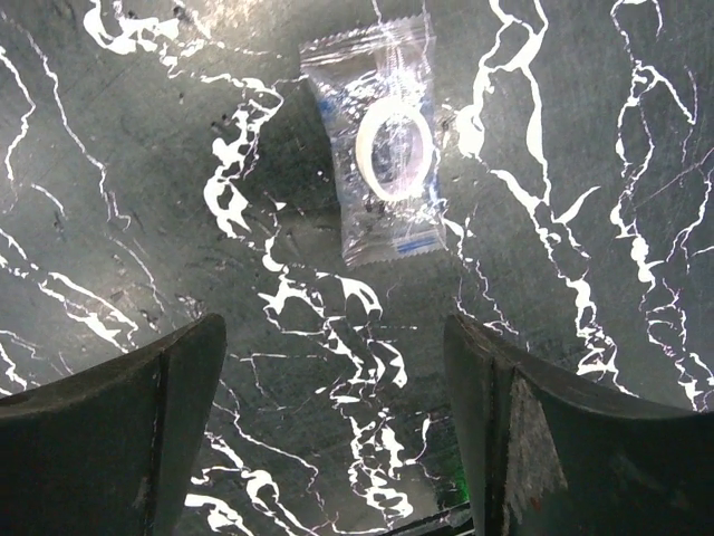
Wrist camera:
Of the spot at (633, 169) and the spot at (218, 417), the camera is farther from the spot at (218, 417).
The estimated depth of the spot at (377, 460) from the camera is 277 mm.
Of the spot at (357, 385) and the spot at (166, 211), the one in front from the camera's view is the spot at (166, 211).
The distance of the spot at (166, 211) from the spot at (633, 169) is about 206 mm.
